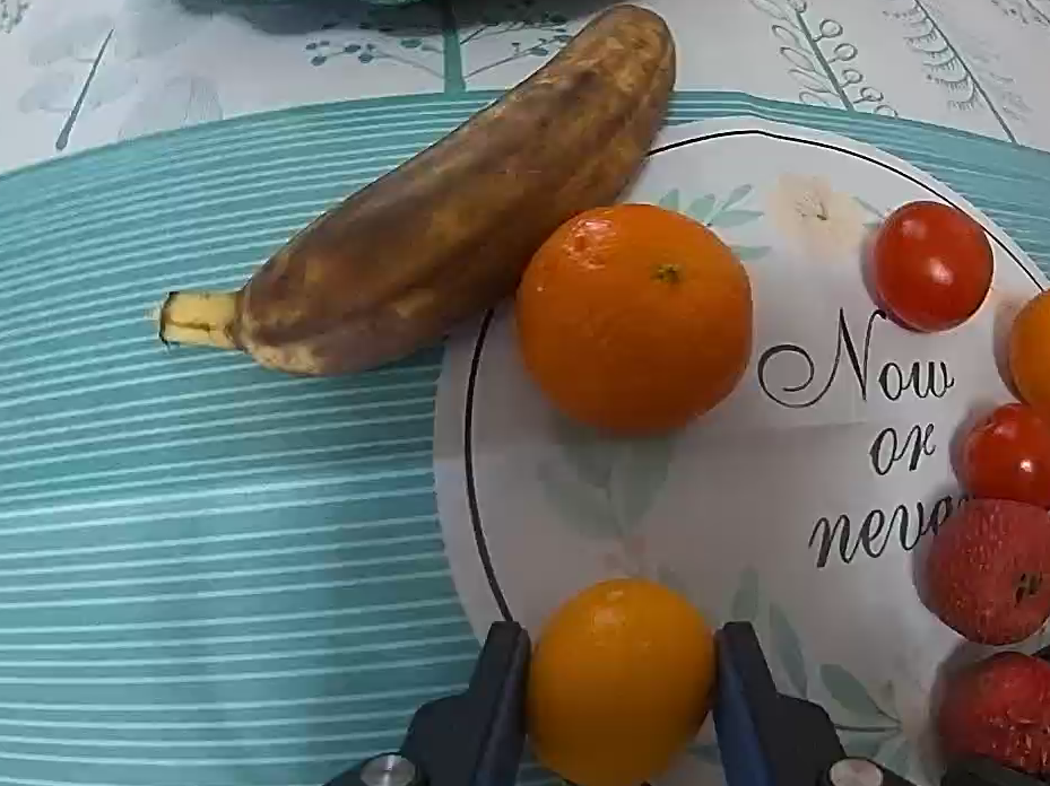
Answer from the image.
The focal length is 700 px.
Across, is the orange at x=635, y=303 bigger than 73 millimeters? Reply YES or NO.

NO

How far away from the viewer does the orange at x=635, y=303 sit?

approx. 11.7 centimeters

